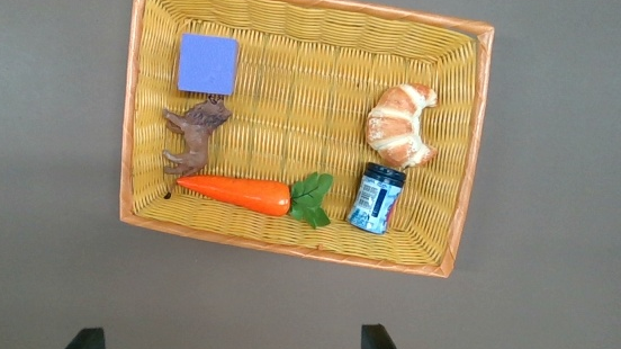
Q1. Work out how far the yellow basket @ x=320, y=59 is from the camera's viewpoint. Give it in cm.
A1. 53cm.

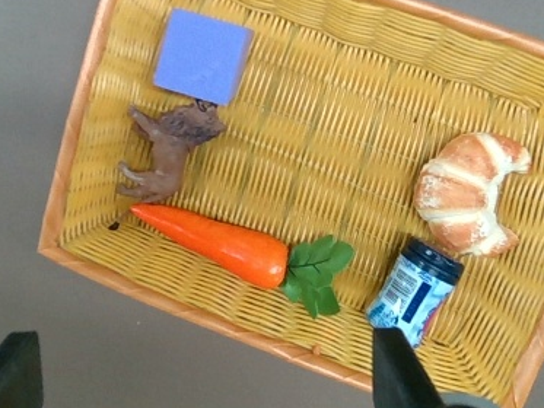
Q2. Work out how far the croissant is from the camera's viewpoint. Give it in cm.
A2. 43cm.

